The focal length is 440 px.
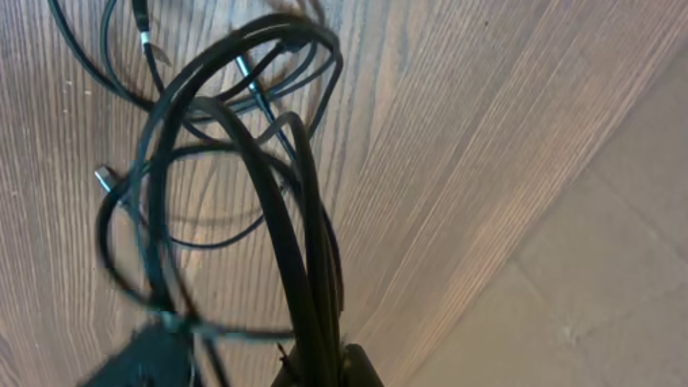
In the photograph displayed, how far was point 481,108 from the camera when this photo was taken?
0.372 m

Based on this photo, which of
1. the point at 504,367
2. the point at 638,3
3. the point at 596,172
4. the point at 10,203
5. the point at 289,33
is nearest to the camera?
the point at 289,33

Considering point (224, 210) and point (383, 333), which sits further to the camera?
point (383, 333)

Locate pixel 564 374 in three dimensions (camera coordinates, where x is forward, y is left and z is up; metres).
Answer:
(0.482, -0.244, -0.200)

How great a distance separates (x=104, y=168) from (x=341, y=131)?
174 mm

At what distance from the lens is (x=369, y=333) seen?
58.4cm

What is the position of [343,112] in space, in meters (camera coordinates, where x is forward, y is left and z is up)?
(0.334, 0.001, 0.060)

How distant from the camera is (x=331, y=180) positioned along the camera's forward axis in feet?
1.234

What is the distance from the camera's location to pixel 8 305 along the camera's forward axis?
1.193 ft

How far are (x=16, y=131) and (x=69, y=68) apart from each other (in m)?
0.058

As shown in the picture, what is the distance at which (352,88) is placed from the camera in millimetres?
322

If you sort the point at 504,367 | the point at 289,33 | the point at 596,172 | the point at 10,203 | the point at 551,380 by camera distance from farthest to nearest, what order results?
the point at 504,367 > the point at 551,380 > the point at 596,172 > the point at 10,203 > the point at 289,33

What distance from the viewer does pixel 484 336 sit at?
0.594 m

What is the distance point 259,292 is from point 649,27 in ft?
1.388

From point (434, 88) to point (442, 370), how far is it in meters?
0.487

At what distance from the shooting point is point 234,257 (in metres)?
0.406

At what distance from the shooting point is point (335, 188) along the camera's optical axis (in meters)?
0.384

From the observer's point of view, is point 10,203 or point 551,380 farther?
point 551,380

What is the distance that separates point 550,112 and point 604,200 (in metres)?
0.124

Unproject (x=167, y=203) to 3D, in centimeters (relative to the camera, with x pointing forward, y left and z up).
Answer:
(34.2, 13.9, -0.8)

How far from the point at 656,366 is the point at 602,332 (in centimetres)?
5.5

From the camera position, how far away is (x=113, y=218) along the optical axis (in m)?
0.336
